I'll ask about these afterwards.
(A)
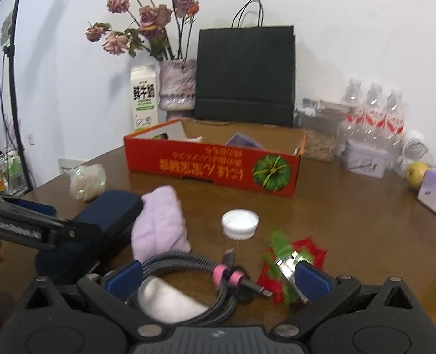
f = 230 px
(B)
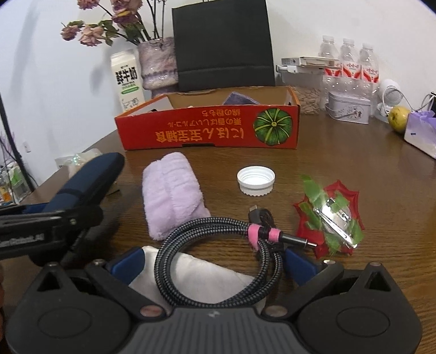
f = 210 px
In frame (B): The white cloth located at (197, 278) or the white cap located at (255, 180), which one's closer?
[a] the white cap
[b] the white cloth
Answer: [b] the white cloth
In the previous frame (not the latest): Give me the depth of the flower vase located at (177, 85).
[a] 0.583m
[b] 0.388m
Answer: [a] 0.583m
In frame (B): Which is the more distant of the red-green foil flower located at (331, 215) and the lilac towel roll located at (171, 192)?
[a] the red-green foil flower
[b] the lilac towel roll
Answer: [b] the lilac towel roll
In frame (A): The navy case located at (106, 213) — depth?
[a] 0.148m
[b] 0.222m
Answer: [b] 0.222m
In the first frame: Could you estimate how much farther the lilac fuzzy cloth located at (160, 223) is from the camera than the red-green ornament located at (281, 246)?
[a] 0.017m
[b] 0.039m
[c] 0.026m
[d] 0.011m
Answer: [b] 0.039m
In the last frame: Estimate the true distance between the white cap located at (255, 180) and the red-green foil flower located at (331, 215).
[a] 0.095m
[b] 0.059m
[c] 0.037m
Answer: [a] 0.095m
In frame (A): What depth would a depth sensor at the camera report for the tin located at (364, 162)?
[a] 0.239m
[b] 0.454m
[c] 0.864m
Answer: [b] 0.454m
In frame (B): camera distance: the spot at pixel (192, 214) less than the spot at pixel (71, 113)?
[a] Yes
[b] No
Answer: [a] Yes
